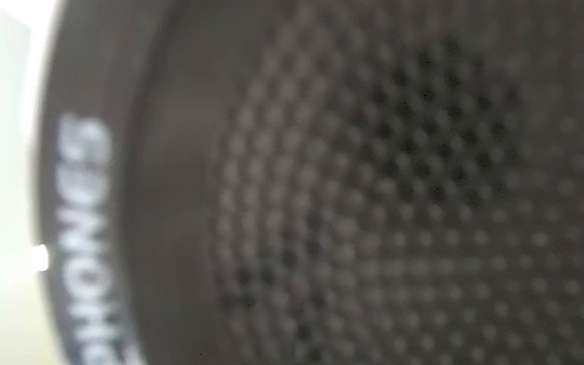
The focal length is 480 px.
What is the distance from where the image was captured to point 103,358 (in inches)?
2.57

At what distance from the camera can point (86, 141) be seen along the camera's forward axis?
58 millimetres

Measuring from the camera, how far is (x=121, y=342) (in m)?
0.070

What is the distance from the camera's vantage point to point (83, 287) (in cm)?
6.2

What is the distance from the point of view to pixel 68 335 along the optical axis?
62 mm

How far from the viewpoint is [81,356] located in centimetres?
6.5

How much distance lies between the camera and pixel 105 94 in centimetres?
5.7
